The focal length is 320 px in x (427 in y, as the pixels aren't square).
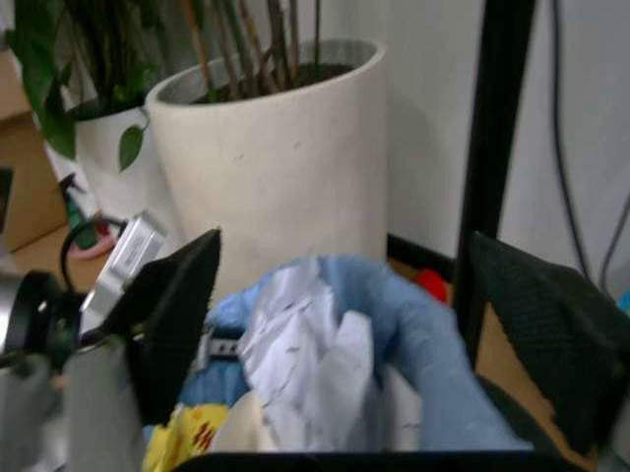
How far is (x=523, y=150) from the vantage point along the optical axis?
2.119 ft

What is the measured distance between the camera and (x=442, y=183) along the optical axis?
2.562ft

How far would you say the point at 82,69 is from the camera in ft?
2.956

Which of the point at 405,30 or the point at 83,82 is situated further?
the point at 83,82

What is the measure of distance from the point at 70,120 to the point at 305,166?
2.344 ft

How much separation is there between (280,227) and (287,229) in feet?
0.037

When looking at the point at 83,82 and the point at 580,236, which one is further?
the point at 83,82

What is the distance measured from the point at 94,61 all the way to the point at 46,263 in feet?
2.433

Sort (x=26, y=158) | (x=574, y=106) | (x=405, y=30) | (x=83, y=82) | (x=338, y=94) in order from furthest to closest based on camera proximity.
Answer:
(x=26, y=158) > (x=83, y=82) > (x=405, y=30) > (x=574, y=106) > (x=338, y=94)

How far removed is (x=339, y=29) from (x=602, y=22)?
1.764 ft

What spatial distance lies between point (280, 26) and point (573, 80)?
1.699ft

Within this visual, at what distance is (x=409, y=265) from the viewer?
92.0 centimetres

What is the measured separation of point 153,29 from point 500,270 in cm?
114.1

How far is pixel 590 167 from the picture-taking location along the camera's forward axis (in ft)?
1.918

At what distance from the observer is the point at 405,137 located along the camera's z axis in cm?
80.0

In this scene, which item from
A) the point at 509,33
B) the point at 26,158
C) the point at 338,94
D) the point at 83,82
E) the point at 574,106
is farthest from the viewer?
the point at 26,158

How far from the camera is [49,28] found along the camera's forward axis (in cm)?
69.4

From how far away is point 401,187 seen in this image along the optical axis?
85.7 cm

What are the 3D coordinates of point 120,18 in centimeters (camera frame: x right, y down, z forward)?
(-53.1, -45.9, 87.1)

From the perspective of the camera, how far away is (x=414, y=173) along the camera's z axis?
2.677 feet

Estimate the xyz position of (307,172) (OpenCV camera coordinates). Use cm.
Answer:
(-0.7, -6.7, 42.2)

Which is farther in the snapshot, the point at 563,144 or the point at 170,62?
the point at 170,62

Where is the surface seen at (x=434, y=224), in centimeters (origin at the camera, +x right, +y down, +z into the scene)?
(31.6, -3.0, 83.2)
